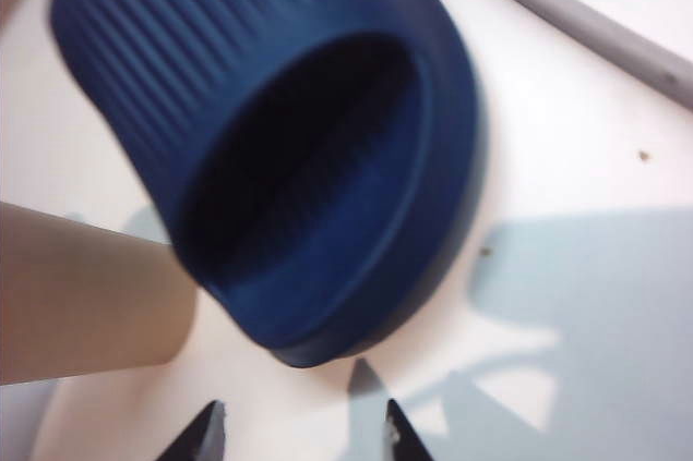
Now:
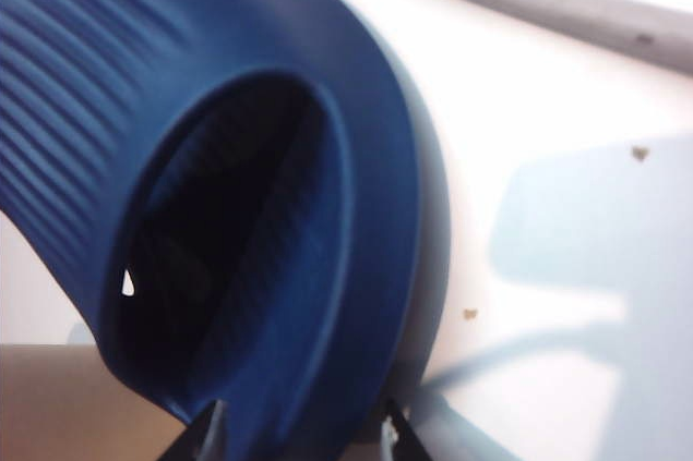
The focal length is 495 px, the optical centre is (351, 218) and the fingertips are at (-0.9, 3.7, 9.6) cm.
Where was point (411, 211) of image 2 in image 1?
[467, 168]
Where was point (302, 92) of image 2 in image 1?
[399, 54]
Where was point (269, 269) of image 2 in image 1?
[321, 192]
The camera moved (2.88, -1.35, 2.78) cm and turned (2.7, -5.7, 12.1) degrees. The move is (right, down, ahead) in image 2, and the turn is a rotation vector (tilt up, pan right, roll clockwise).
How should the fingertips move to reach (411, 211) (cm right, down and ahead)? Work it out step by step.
In image 1: (467, 168)
Lens distortion: small
Without the rotation = (467, 168) rotated by (-2.7, 5.7, -12.1) degrees = (508, 161)
Shift in x = 508 - 411 = 97 px
Pixels from centre = 508 - 351 = 157 px
Depth = (focal length × move right - pixels from centre × move ahead) / shift = (495 × 2.88 - 157 × 2.78) / 97 = (1425.6 - 436.46) / 97 = 989.14 / 97 = 10.2 cm
Right of the camera = (x - centre x) × depth / focal length = (411 - 351) × 10.2 / 495 = 1.2 cm
Down from the camera = (y - centre y) × depth / focal length = (211 - 218) × 10.2 / 495 = -0.1 cm
Offset = (right, down, depth) - fingertips = (1.2, -0.1, 10.2) - (-0.9, 3.7, 9.6) = (2.1, -3.8, 0.6) cm
Would closing now pinch that exact spot? no
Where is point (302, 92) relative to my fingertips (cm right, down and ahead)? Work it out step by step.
In image 1: (399, 54)
Lens distortion: small
Without the rotation = (399, 54) rotated by (-2.7, 5.7, -12.1) degrees = (415, 66)
Shift in x = 415 - 302 = 113 px
Pixels from centre = 415 - 351 = 64 px
Depth = (focal length × move right - pixels from centre × move ahead) / shift = (495 × 2.88 - 64 × 2.78) / 113 = (1425.6 - 177.92) / 113 = 1247.68 / 113 = 11.0 cm
Right of the camera = (x - centre x) × depth / focal length = (302 - 351) × 11.0 / 495 = -1.1 cm
Down from the camera = (y - centre y) × depth / focal length = (92 - 218) × 11.0 / 495 = -2.8 cm
Offset = (right, down, depth) - fingertips = (-1.1, -2.8, 11.0) - (-0.9, 3.7, 9.6) = (-0.2, -6.5, 1.4) cm
Would closing now pinch that exact spot? no
